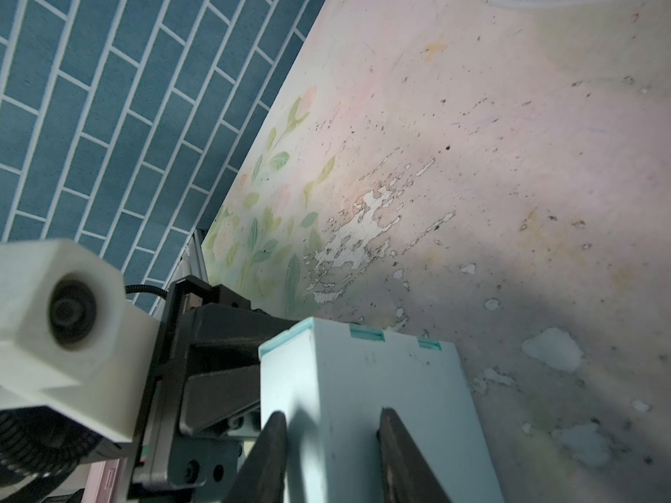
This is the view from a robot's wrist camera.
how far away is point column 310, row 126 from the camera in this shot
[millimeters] around 361 millimeters
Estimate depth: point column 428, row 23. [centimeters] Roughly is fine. around 26 centimeters
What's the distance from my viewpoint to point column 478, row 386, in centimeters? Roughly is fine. around 15 centimeters
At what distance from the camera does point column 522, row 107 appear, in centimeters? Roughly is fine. around 18 centimeters
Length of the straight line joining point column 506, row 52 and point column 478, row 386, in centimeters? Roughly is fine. around 20 centimeters
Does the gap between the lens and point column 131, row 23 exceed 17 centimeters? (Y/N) Y
